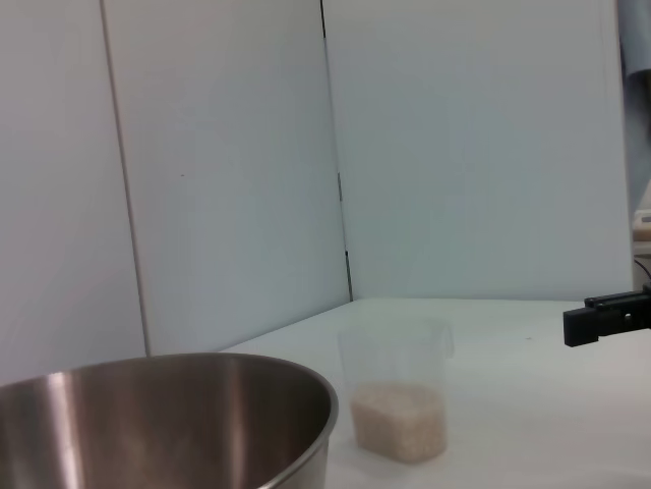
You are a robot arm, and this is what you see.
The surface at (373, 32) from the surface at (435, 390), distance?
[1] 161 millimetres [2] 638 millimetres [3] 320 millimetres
2
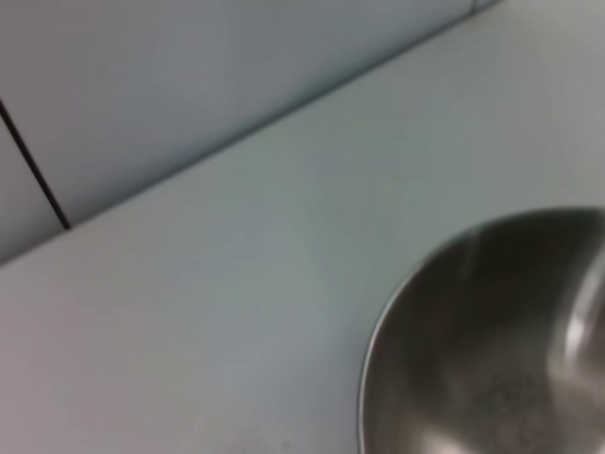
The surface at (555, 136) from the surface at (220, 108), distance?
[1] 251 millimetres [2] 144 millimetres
1
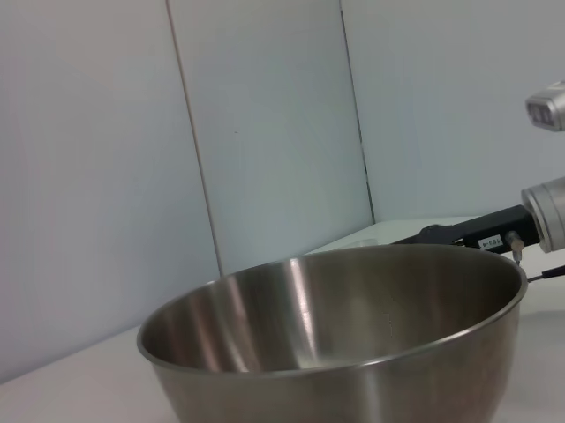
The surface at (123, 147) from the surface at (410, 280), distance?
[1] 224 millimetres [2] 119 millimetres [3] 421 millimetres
3
